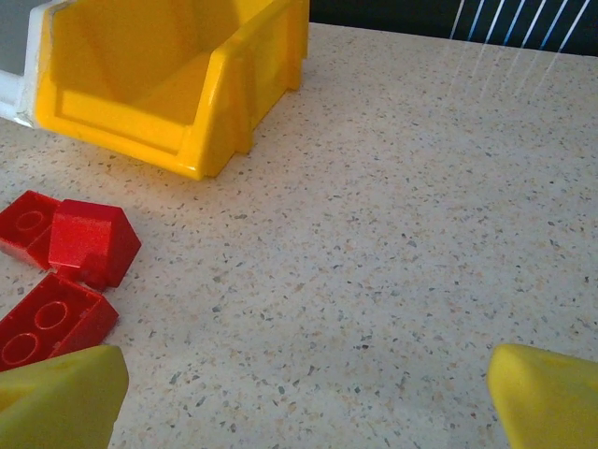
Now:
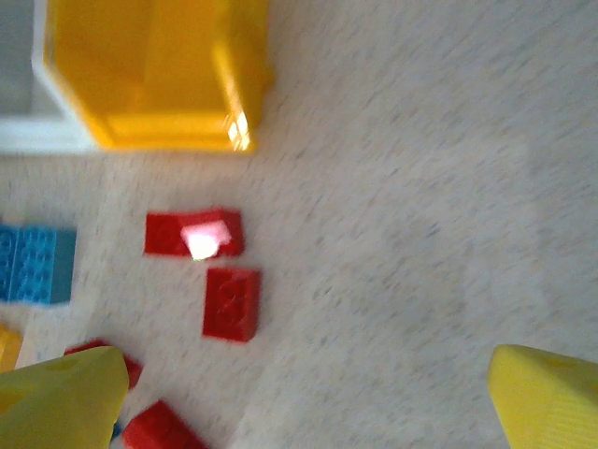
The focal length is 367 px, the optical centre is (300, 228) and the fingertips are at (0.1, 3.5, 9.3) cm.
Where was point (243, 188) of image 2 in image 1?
[161, 223]
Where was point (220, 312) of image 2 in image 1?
[22, 335]
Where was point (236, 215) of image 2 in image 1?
[136, 238]
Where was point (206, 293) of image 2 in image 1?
[23, 302]
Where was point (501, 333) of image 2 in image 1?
out of view
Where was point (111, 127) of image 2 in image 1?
[63, 101]
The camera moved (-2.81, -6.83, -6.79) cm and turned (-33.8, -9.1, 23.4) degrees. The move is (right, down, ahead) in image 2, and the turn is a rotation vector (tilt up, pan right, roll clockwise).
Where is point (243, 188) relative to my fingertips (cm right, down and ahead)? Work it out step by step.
Match in image 1: (161, 223)
Lens distortion: small
Corrected for the turn = (161, 223) rotated by (33.8, 9.1, -23.4) degrees = (171, 45)
Disparity in y = 45 - 188 = -143 px
Pixels from centre = 45 - 228 = -183 px
Depth = (focal length * move down - pixels from centre * move ahead) / disparity = (367 * (-6.83) - (-183) * (-6.79)) / (-143) = (-2506.61 - 1242.57) / (-143) = -3749.18 / (-143) = 26.2 cm
Right of the camera = (x - centre x) * depth / focal length = (243 - 300) * 26.2 / 367 = -4.1 cm
Down from the camera = (y - centre y) * depth / focal length = (188 - 228) * 26.2 / 367 = -2.9 cm
Offset = (right, down, depth) - fingertips = (-4.1, -2.9, 26.2) - (0.1, 3.5, 9.3) = (-4.2, -6.4, 16.9) cm
Would closing now pinch that exact spot? no
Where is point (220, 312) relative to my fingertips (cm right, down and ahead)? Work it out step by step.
Match in image 1: (22, 335)
Lens distortion: small
Corrected for the turn = (22, 335) rotated by (33.8, 9.1, -23.4) degrees = (131, 196)
Disparity in y = 196 - 312 = -116 px
Pixels from centre = 196 - 228 = -32 px
Depth = (focal length * move down - pixels from centre * move ahead) / disparity = (367 * (-6.83) - (-32) * (-6.79)) / (-116) = (-2506.61 - 217.28) / (-116) = -2723.89 / (-116) = 23.5 cm
Right of the camera = (x - centre x) * depth / focal length = (220 - 300) * 23.5 / 367 = -5.1 cm
Down from the camera = (y - centre y) * depth / focal length = (312 - 228) * 23.5 / 367 = 5.4 cm
Offset = (right, down, depth) - fingertips = (-5.1, 5.4, 23.5) - (0.1, 3.5, 9.3) = (-5.2, 1.9, 14.2) cm
Would closing now pinch that exact spot? no
